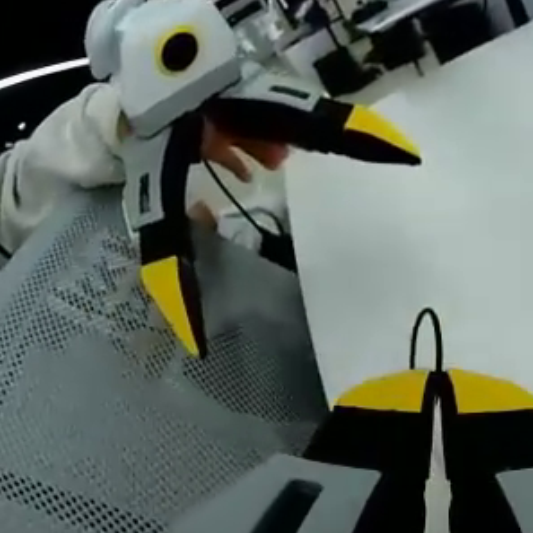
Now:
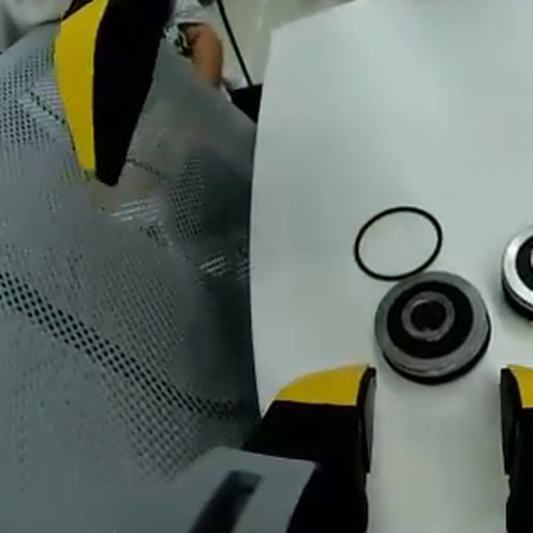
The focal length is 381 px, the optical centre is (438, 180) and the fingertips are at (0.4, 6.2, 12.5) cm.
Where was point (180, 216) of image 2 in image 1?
[250, 393]
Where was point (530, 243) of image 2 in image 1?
out of view
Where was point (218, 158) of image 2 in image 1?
[266, 321]
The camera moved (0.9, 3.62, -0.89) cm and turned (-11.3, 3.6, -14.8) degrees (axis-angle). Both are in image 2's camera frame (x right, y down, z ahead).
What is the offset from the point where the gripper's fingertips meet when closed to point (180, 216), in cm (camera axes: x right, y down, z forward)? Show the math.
Match in image 1: (250, 393)
Lens distortion: too large to triangulate
Depth ≈ 19.6 cm
Right of the camera ≈ -16.0 cm
Down from the camera ≈ 2.2 cm
From the fingertips = (right, down, depth) - fingertips = (-16.0, 2.2, 19.6) - (0.4, 6.2, 12.5) = (-16.4, -4.0, 7.1) cm
Between the fingers? no
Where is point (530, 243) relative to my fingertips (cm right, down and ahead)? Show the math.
Match in image 1: out of view, so can't triangulate
Depth ≈ 14.9 cm
Right of the camera = (x - centre x) * depth / focal length = (530 - 438) * 14.9 / 381 = 3.6 cm
Down from the camera = (y - centre y) * depth / focal length = (243 - 180) * 14.9 / 381 = 2.5 cm
From the fingertips = (right, down, depth) - fingertips = (3.6, 2.5, 14.9) - (0.4, 6.2, 12.5) = (3.2, -3.7, 2.4) cm
Between the fingers? no
